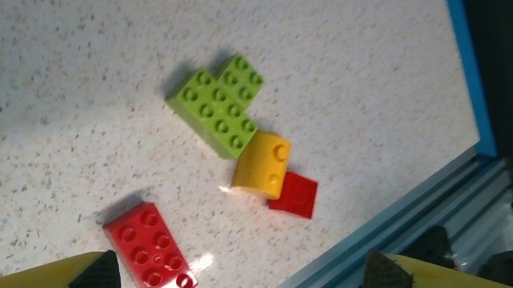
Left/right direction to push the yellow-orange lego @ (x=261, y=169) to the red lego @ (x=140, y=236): left.
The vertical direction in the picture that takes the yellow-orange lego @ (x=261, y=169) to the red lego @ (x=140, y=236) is down.
